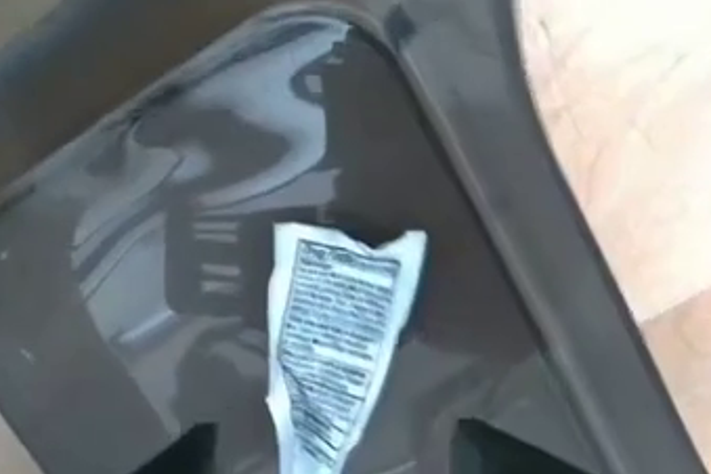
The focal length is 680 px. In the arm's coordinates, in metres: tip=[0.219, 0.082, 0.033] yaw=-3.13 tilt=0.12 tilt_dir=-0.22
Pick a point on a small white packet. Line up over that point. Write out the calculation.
Small white packet: at (340, 284)
Where the gripper would land: (339, 363)
Offset right in the image ~ -0.001 m
Offset up in the image ~ 0.016 m
Image right, in the arm's axes = (cos(yaw), sin(yaw)) = (cos(-3.13), sin(-3.13)) = (-1.000, -0.012)
Image up, in the arm's axes = (-sin(yaw), cos(yaw)) = (0.012, -1.000)
Move = offset right * image right + offset up * image up = -0.001 * (-1.000, -0.012) + 0.016 * (0.012, -1.000) = (0.001, -0.016) m
Target = tip + move = (0.219, 0.082) + (0.001, -0.016) = (0.220, 0.066) m
Distance to move = sqrt(0.001**2 + (-0.016)**2) = 0.016 m
Lined up to begin with (within 0.02 m)? 0.016 < 0.02, so yes
